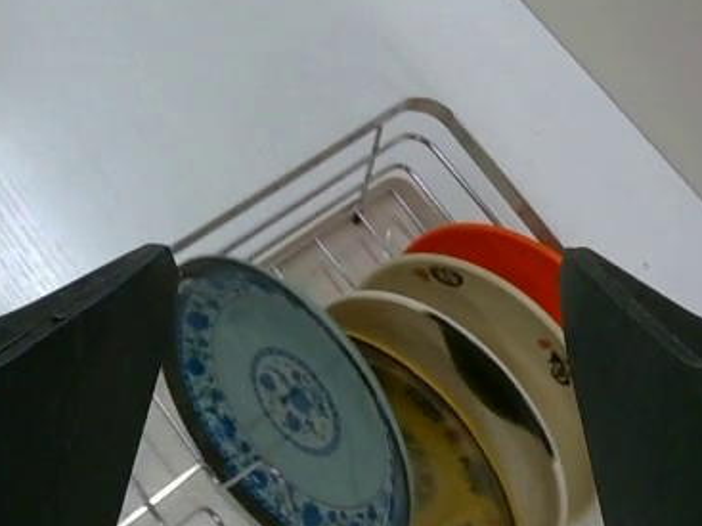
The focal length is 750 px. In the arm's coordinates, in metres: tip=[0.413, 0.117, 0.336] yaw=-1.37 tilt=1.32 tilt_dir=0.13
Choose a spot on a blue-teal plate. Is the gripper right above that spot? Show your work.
Blue-teal plate: at (272, 389)
Spot straight below the gripper: (251, 406)
Error right in the image ≈ 0.007 m
Error up in the image ≈ 0.006 m
Image right, in the arm's axes = (cos(yaw), sin(yaw)) = (cos(-1.37), sin(-1.37)) = (0.199, -0.980)
Image up, in the arm's axes = (-sin(yaw), cos(yaw)) = (0.980, 0.199)
Move = error right · image right + error up · image up = 0.007 · (0.199, -0.980) + 0.006 · (0.980, 0.199) = (0.007, -0.006) m
Goal = tip + move = (0.413, 0.117) + (0.007, -0.006) = (0.420, 0.111) m
Distance to move = √(0.007² + (-0.006)²) = 0.009 m
Lined up (within 0.02 m)? 0.009 < 0.02, so yes
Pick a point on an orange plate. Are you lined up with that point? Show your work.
Orange plate: at (511, 255)
Spot straight below the gripper: (251, 406)
Error right in the image ≈ 0.106 m
Error up in the image ≈ 0.063 m
Image right, in the arm's axes = (cos(yaw), sin(yaw)) = (cos(-1.37), sin(-1.37)) = (0.199, -0.980)
Image up, in the arm's axes = (-sin(yaw), cos(yaw)) = (0.980, 0.199)
Move = error right · image right + error up · image up = 0.106 · (0.199, -0.980) + 0.063 · (0.980, 0.199) = (0.083, -0.091) m
Goal = tip + move = (0.413, 0.117) + (0.083, -0.091) = (0.496, 0.026) m
Distance to move = √(0.083² + (-0.091)²) = 0.123 m
Lined up (within 0.02 m)? 0.123 ≥ 0.02, so no
